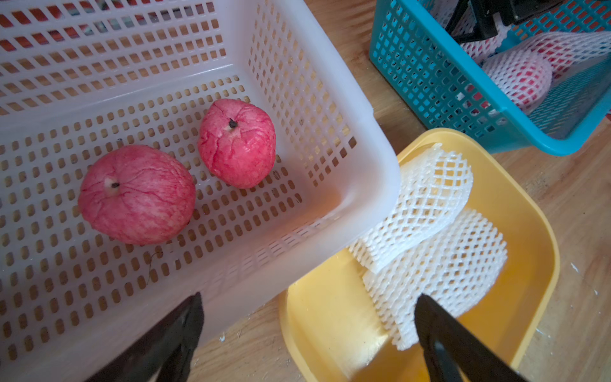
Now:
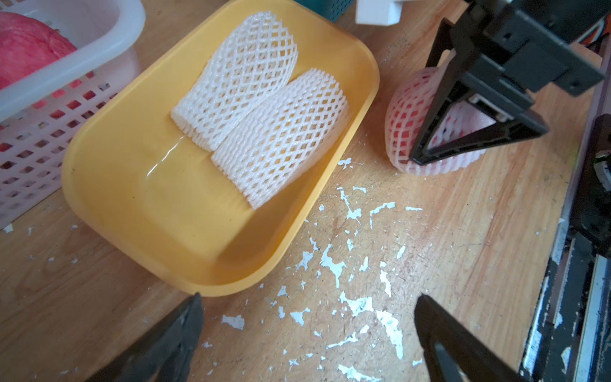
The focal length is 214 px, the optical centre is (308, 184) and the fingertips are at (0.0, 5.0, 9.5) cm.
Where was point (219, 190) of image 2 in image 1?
[359, 304]
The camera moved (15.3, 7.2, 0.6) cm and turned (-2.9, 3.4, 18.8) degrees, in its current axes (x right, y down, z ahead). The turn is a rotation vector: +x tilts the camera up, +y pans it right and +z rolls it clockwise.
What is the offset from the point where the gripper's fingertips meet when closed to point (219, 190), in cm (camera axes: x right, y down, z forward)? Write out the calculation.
In image 1: (359, 304)
Lens distortion: small
Without the rotation = (359, 304) rotated by (2.9, -3.4, -18.8) degrees = (377, 269)
Shift in x = 377 - 219 = 158 px
Pixels from centre = 377 - 308 = 69 px
Depth = (focal length × move right - pixels from centre × move ahead) / shift = (214 × 15.3 - 69 × 0.6) / 158 = (3274.2 - 41.4) / 158 = 3232.8 / 158 = 20.5 cm
Right of the camera = (x - centre x) × depth / focal length = (219 - 308) × 20.5 / 214 = -8.5 cm
Down from the camera = (y - centre y) × depth / focal length = (190 - 184) × 20.5 / 214 = 0.6 cm
From the fingertips = (right, down, depth) - fingertips = (-8.5, 0.6, 20.5) - (0.0, 5.0, 9.5) = (-8.5, -4.4, 11.0) cm
Between the fingers? no
